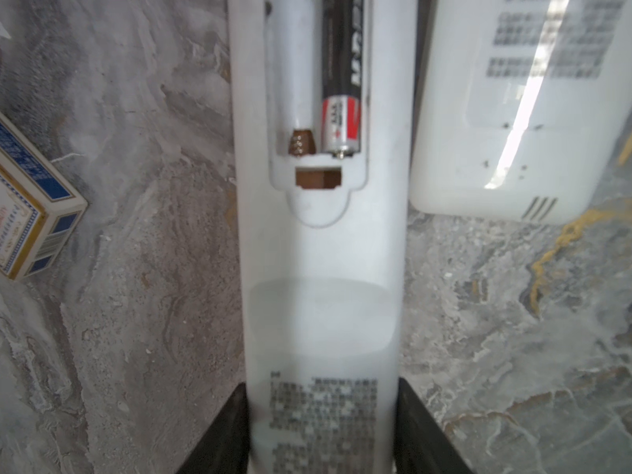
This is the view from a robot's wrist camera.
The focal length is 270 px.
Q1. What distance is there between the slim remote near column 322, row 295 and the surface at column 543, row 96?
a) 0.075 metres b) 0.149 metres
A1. a)

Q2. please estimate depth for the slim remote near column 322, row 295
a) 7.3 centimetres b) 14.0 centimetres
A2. a)

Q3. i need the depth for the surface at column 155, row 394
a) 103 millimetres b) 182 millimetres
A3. b)

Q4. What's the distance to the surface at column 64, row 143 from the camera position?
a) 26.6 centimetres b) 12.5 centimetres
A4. b)

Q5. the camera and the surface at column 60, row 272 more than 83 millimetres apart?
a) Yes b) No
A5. a)

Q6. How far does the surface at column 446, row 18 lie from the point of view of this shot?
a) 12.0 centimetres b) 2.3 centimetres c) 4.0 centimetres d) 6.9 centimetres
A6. d)

